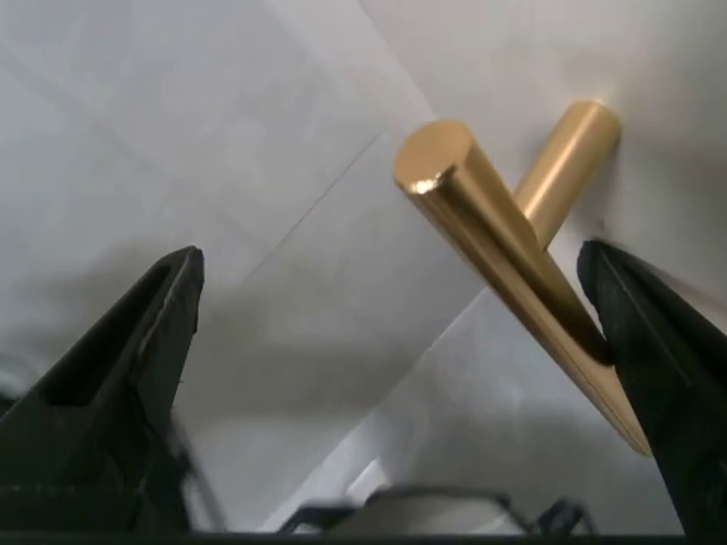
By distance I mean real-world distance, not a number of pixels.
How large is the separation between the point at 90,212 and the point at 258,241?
0.20m

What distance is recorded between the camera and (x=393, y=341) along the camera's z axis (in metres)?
0.87

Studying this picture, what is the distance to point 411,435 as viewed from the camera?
0.90 meters

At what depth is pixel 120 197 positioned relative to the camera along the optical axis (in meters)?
0.57

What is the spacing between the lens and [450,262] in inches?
32.18

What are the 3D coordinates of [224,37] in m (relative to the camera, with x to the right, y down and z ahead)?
(-0.149, -0.254, 0.529)

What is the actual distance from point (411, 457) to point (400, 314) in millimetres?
265

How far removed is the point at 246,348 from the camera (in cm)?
74.8

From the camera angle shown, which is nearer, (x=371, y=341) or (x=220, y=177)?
(x=220, y=177)

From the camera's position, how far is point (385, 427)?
3.134 feet

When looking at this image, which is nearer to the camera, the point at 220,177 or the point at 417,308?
the point at 220,177

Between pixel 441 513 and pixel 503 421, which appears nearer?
pixel 441 513

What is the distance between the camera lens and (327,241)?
702 mm

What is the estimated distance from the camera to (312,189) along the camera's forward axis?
65.0 centimetres

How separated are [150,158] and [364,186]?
0.890ft

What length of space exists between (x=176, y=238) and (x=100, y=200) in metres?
0.09

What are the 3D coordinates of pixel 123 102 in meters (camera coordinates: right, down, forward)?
(-0.258, -0.183, 0.527)
